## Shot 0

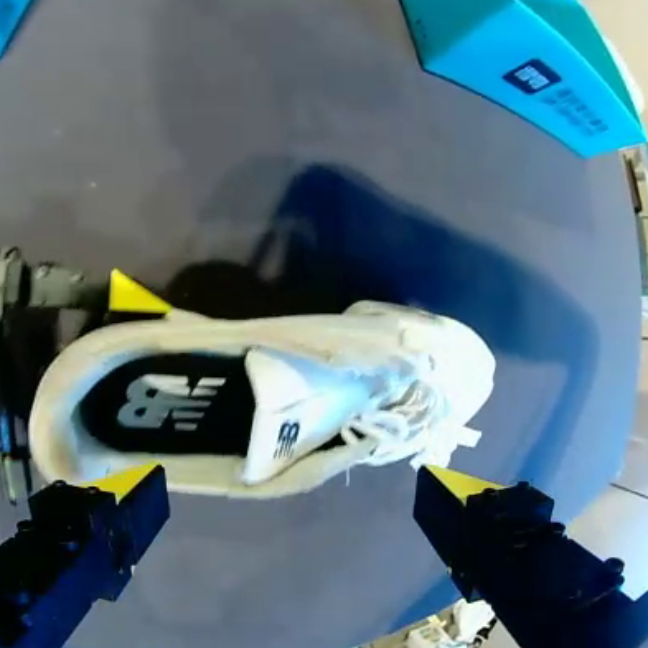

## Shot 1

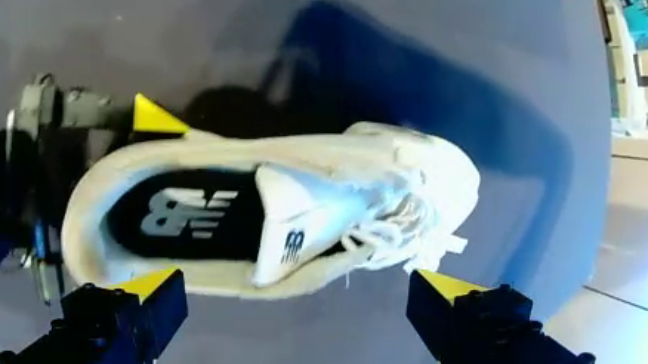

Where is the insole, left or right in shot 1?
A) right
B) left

B

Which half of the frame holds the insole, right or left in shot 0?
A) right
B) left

B

